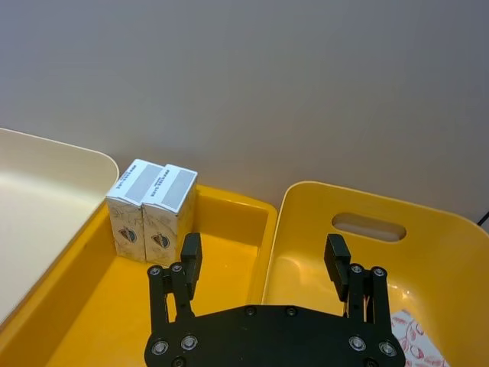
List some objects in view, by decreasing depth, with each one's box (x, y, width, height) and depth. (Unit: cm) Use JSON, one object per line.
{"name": "yellow plastic tray", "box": [263, 182, 226, 184], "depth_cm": 32.4}
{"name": "yellow plastic tray", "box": [0, 186, 277, 181], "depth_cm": 29.9}
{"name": "small cardboard box", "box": [105, 159, 59, 102], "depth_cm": 27.8}
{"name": "small cardboard box", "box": [143, 164, 54, 102], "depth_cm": 27.4}
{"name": "red and white packet", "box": [391, 310, 58, 57], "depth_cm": 27.4}

